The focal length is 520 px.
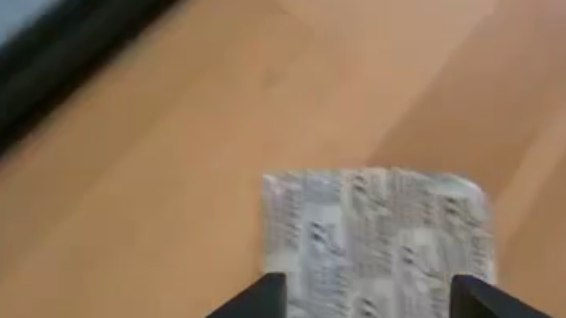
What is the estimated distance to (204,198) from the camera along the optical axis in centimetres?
18.3

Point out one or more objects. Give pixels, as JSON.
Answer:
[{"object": "clear crinkly packet", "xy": [380, 289]}]

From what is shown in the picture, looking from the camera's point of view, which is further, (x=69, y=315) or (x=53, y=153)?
(x=53, y=153)

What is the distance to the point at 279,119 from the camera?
19.8 centimetres

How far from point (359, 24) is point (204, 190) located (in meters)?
0.095

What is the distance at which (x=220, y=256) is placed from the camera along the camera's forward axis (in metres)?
0.175

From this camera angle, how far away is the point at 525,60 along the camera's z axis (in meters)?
0.218

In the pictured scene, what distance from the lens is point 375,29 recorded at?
0.714ft

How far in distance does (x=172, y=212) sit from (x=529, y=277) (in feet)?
0.425

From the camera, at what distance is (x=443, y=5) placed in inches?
8.88

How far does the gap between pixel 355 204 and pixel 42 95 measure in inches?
4.54

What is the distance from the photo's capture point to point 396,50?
0.214 metres

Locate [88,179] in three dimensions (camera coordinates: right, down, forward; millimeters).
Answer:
(-66, 7, 183)

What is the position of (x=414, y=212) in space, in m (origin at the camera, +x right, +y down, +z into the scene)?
(0.048, 0.020, 0.185)

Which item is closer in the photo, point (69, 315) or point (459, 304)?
point (459, 304)

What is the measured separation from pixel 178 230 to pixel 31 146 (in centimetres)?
5.9

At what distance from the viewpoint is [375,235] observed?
0.594ft

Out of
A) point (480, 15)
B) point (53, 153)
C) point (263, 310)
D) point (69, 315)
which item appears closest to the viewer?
point (263, 310)
